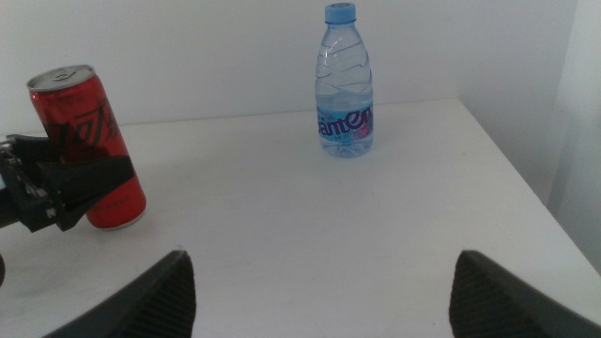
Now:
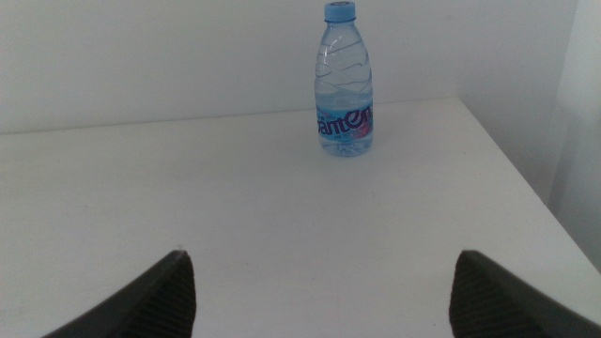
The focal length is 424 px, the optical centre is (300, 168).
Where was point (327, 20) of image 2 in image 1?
[327, 21]
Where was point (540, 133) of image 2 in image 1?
[540, 134]
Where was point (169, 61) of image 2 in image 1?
[170, 62]
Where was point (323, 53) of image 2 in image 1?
[323, 55]
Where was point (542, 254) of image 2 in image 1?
[542, 255]
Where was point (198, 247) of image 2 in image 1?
[198, 247]
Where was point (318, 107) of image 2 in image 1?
[319, 108]
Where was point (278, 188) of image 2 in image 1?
[278, 188]
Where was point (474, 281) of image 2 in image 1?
on the gripper
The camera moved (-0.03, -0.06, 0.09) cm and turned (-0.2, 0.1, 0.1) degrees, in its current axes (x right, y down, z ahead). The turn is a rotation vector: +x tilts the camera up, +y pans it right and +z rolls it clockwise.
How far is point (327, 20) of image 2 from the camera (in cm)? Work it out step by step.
Match in image 1: (327, 21)
Lens distortion: small
Without the rotation = (327, 21) rotated by (0.2, -0.1, -0.1) degrees = (326, 19)
Disparity in x = 326 - 327 = -1 px, too small to triangulate
Estimated depth ≈ 42.8 cm
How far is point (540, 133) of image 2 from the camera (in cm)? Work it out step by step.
Match in image 1: (540, 134)
Lens distortion: small
Without the rotation = (540, 134) rotated by (0.2, -0.1, -0.1) degrees = (539, 132)
Disparity in x = 539 - 540 = -1 px, too small to triangulate
Estimated depth ≈ 65.3 cm
